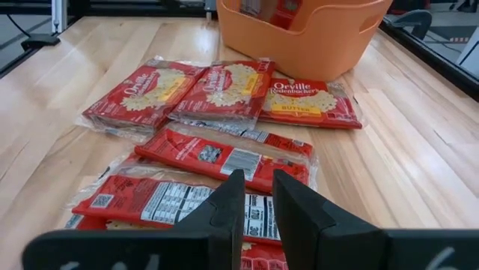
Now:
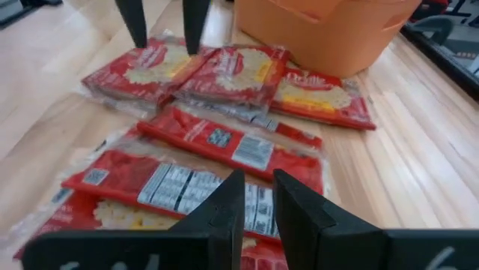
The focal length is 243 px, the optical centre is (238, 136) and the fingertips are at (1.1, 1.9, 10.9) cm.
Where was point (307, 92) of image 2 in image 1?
[293, 99]
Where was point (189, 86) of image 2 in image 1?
[182, 107]
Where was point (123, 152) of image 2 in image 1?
[125, 176]
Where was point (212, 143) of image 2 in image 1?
[203, 159]
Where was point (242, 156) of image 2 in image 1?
[230, 169]
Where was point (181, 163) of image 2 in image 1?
[179, 180]
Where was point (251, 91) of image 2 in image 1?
[240, 105]
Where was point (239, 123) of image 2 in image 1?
[229, 137]
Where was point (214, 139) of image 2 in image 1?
[204, 156]
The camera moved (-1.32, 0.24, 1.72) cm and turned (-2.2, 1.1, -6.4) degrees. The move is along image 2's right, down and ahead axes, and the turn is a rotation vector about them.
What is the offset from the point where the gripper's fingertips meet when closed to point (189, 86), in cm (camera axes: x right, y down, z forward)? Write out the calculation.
Same point in image 1: (182, 107)
Lens distortion: small
Corrected for the turn = (182, 107) rotated by (2.2, -1.1, 6.4) degrees = (181, 91)
Shift in x = 181 - 189 = -8 px, too small to triangulate
Estimated depth ≈ 28.1 cm
Right of the camera = (x - centre x) · depth / focal length = (189 - 238) · 28.1 / 243 = -5.7 cm
Down from the camera = (y - centre y) · depth / focal length = (86 - 136) · 28.1 / 243 = -5.8 cm
Offset = (right, down, depth) - fingertips = (-5.7, -5.8, 28.1) - (1.1, 1.9, 10.9) = (-6.8, -7.7, 17.2) cm
Would the fingertips close on that exact spot? no
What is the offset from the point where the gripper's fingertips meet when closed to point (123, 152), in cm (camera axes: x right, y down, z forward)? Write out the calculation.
Same point in image 1: (125, 176)
Lens distortion: small
Corrected for the turn = (125, 176) rotated by (2.2, -1.1, 6.4) degrees = (117, 154)
Shift in x = 117 - 123 = -6 px, too small to triangulate
Estimated depth ≈ 18.0 cm
Right of the camera = (x - centre x) · depth / focal length = (123 - 238) · 18.0 / 243 = -8.5 cm
Down from the camera = (y - centre y) · depth / focal length = (152 - 136) · 18.0 / 243 = 1.2 cm
Offset = (right, down, depth) - fingertips = (-8.5, 1.2, 18.0) - (1.1, 1.9, 10.9) = (-9.6, -0.7, 7.1) cm
Would the fingertips close on that exact spot? no
